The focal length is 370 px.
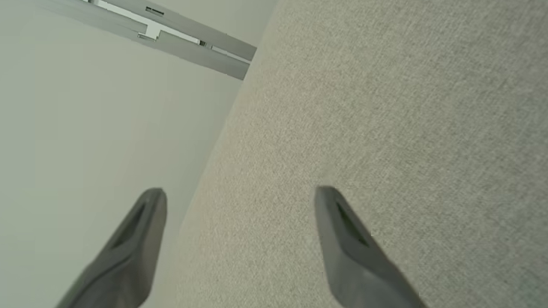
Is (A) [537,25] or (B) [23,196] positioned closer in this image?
(A) [537,25]

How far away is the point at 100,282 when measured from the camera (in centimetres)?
7.2

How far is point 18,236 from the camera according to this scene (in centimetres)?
83.4

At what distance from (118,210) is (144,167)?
13.8 cm

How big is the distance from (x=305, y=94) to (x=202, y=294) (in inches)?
9.04

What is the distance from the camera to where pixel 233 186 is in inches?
14.84

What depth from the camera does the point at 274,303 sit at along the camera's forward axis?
0.833 ft

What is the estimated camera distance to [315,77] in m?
0.289

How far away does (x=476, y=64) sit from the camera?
0.175 m

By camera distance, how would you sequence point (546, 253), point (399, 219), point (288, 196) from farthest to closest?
1. point (288, 196)
2. point (399, 219)
3. point (546, 253)

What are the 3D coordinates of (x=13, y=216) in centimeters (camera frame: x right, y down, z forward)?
(-61.9, 15.0, 80.6)

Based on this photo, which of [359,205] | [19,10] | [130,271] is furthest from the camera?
[19,10]

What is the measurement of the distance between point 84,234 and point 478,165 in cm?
93.3

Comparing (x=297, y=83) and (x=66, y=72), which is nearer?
(x=297, y=83)

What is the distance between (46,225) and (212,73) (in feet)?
1.818

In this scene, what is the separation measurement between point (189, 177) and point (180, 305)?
0.476 meters

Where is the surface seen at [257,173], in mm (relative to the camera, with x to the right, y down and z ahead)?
(-14, 18, 329)

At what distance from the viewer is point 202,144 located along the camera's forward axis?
846mm

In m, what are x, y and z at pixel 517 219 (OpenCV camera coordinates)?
(0.089, 0.025, 0.146)

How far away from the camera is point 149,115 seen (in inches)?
30.79

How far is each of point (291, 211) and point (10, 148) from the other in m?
0.745

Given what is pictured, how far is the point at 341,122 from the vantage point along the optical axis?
0.243 meters

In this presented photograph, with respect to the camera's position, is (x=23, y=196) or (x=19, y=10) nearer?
(x=19, y=10)
